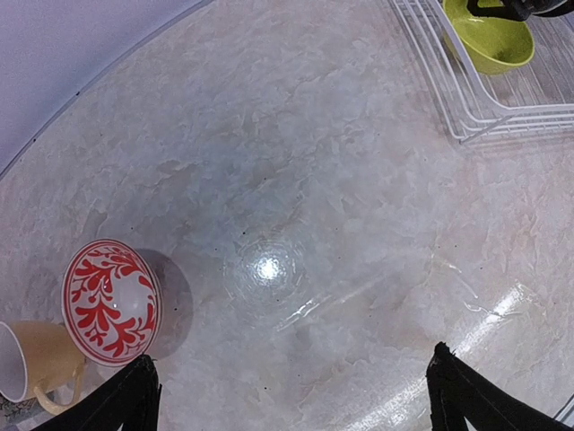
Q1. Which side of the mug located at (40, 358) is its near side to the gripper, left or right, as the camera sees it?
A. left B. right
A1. B.

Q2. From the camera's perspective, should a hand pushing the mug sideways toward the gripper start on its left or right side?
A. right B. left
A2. B.

